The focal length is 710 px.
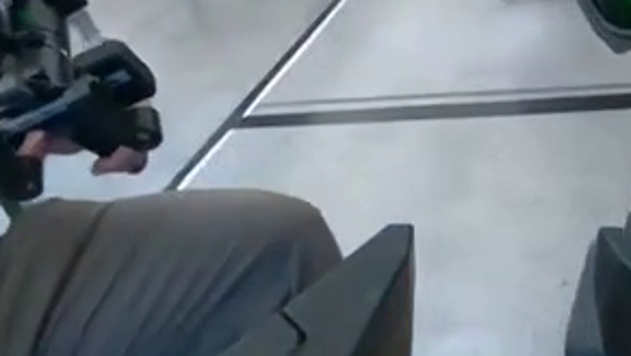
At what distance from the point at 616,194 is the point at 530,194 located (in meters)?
0.195

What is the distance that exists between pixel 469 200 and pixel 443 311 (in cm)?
32.3

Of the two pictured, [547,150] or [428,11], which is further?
[428,11]

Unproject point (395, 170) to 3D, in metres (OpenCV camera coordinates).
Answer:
(0.210, -0.020, 1.816)

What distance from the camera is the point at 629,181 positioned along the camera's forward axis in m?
1.429

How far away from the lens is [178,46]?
3226 millimetres

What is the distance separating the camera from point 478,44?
2174 millimetres

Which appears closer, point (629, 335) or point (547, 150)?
point (629, 335)

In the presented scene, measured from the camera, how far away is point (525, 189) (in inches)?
61.14

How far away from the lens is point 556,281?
131.0cm

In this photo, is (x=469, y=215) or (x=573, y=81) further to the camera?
(x=573, y=81)

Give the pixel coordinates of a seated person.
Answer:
(81, 291)

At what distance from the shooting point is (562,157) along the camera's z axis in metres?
1.586

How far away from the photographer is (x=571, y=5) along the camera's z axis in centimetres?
214.5

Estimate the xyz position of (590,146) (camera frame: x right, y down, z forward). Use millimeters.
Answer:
(644, -72, 1572)

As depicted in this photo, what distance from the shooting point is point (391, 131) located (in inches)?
77.93

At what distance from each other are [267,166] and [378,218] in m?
0.509

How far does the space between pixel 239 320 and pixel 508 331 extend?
881mm
